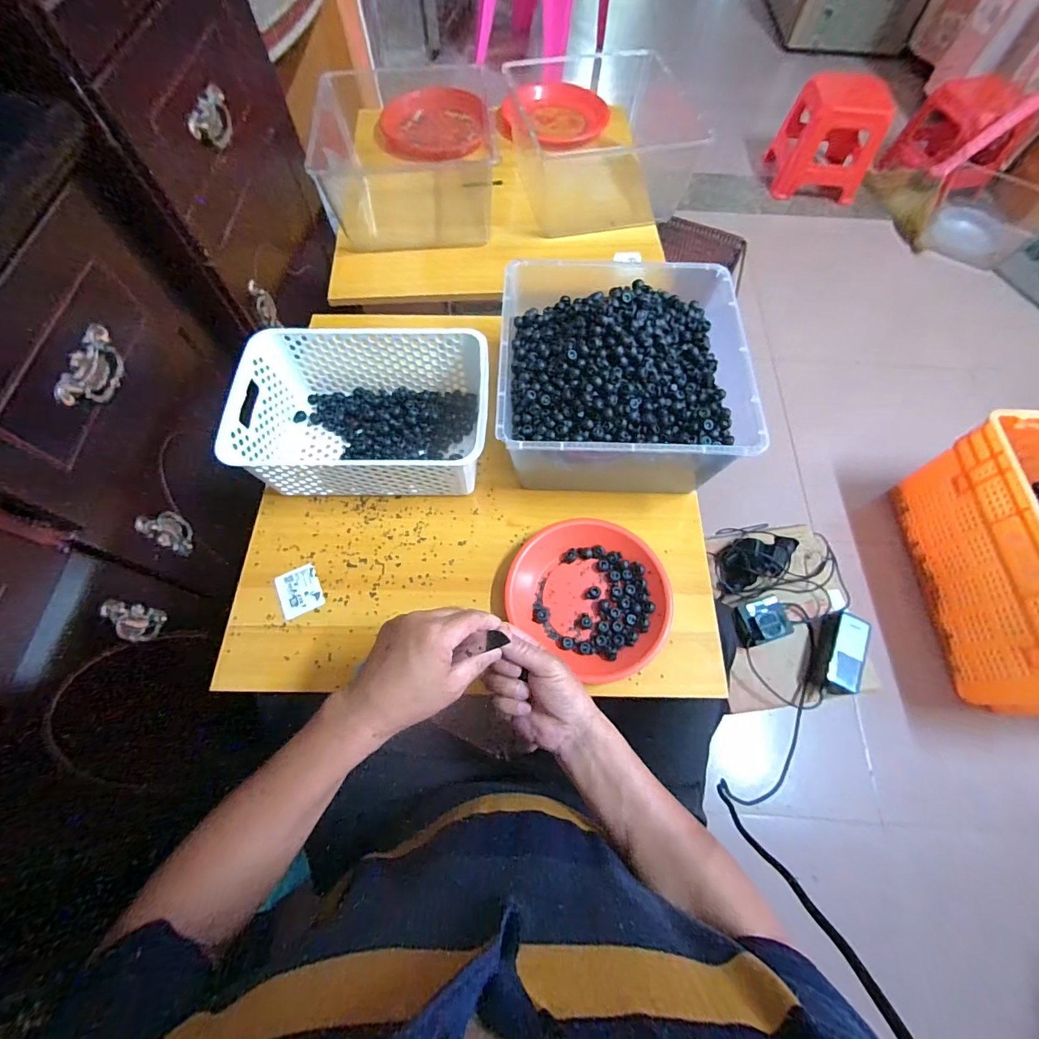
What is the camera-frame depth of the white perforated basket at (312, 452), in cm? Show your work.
Opposite edges: (221, 416), (488, 416)
Physical size parallel to the image plane: about 35.7 cm
Size in pixels = 488 - 221 = 267 px
Focal length: about 450 px
Depth = focal length * physical size / size in pixels = 450 * 35.7 / 267 = 60.2 cm
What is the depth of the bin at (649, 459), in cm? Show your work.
Opposite edges: (496, 382), (757, 384)
Physical size parallel to the image plane: about 35.4 cm
Size in pixels = sqrt((757 - 496)^2 + (384 - 382)^2) = 261 px
Depth = focal length * physical size / size in pixels = 450 * 35.4 / 261 = 61.0 cm
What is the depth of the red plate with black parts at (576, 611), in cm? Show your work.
Opposite edges: (502, 600), (673, 600)
Physical size parallel to the image plane: about 20.9 cm
Size in pixels = 673 - 502 = 171 px
Depth = focal length * physical size / size in pixels = 450 * 20.9 / 171 = 55.0 cm
